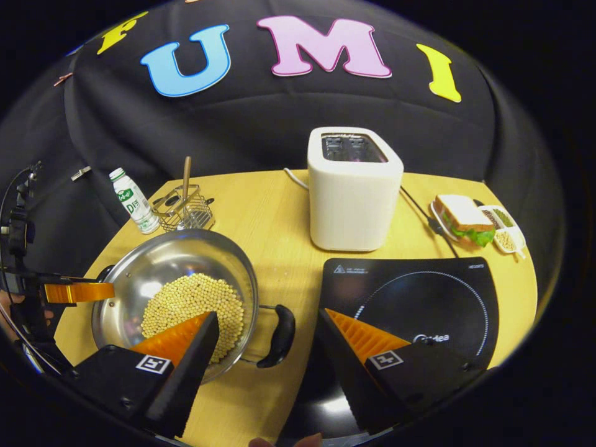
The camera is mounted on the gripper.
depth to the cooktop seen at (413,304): 7.4 in.
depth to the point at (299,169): 27.0 in.
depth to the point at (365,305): 8.2 in.
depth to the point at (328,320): 5.1 in.
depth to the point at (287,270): 12.5 in.
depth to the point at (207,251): 10.3 in.
